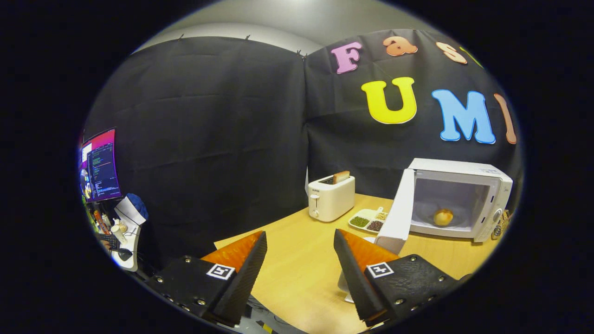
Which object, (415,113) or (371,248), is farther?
(415,113)

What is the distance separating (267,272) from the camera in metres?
0.284

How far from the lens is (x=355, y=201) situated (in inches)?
27.65

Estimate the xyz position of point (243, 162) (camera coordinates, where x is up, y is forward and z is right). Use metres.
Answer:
(0.065, 0.738, -0.293)

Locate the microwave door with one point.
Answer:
(397,209)

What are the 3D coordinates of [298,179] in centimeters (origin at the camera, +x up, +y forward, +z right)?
(-4.6, 99.8, -1.7)

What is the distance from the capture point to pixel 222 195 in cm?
67.5

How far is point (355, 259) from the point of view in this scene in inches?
3.39

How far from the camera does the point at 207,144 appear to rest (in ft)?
1.973

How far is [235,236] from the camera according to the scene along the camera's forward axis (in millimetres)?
446

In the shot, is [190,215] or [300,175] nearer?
[190,215]

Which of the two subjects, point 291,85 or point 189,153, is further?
point 291,85

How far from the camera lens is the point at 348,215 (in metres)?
0.568

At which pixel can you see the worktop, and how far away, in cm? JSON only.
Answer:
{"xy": [301, 264], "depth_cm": 31.5}

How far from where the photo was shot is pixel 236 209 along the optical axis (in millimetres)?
733

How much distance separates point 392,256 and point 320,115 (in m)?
0.988

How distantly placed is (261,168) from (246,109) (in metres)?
0.379

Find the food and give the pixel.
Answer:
[443, 216]

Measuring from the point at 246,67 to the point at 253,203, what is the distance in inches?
36.15

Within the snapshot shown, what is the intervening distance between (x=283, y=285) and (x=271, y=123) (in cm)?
84.3
